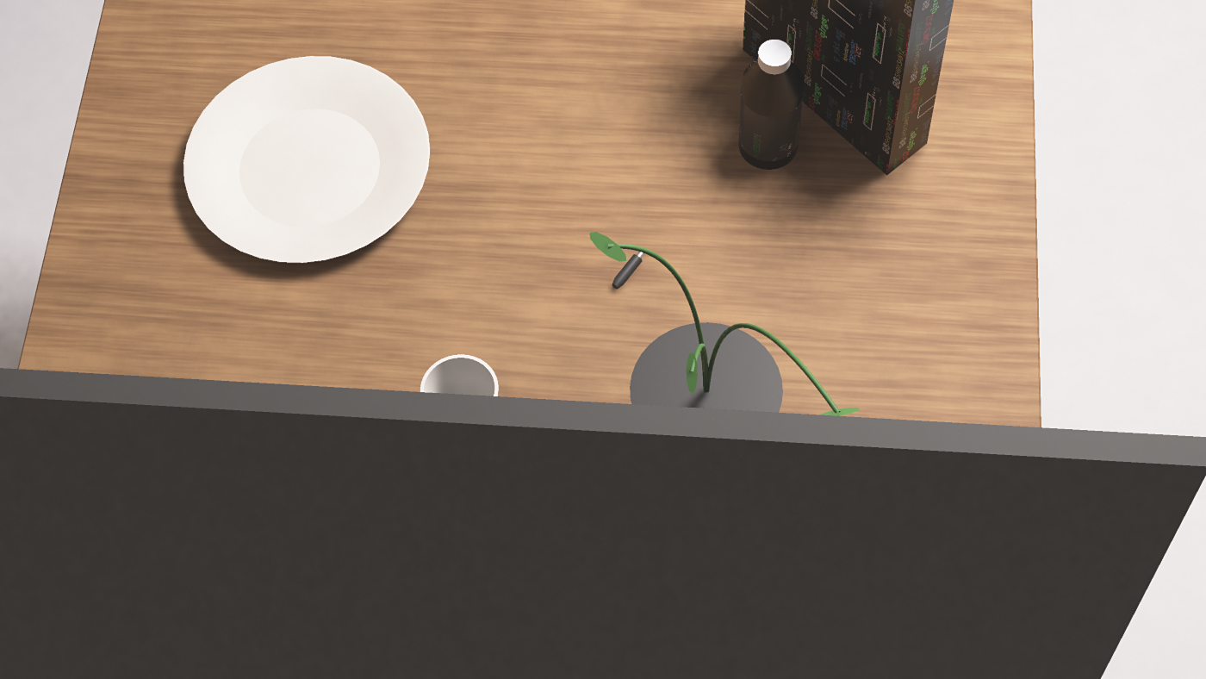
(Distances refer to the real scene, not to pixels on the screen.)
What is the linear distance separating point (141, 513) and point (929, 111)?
0.902 metres

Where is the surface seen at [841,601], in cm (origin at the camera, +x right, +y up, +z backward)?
(17.1, -18.8, -153.7)

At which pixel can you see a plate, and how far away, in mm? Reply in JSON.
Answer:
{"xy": [307, 158], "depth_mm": 2103}

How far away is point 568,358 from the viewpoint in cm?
199.3

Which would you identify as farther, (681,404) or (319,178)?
(319,178)

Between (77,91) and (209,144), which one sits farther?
(77,91)

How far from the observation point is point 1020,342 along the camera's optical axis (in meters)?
1.988

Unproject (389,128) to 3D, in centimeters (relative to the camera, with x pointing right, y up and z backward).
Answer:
(-21.0, 20.8, -211.0)

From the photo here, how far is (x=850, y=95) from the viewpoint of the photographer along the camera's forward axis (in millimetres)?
2036

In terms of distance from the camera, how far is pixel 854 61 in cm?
198.8

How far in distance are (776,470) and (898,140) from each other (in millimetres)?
757

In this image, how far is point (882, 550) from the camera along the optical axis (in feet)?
4.756

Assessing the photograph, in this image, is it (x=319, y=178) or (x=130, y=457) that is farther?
(x=319, y=178)

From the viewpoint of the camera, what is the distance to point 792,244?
204.6 centimetres

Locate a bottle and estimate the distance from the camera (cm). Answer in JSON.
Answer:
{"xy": [770, 108], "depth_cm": 199.6}

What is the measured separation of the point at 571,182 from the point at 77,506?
2.408 ft

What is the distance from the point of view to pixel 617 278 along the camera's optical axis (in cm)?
202.1

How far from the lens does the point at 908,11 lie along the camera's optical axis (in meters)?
1.858

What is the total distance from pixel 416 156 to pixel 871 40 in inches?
18.03
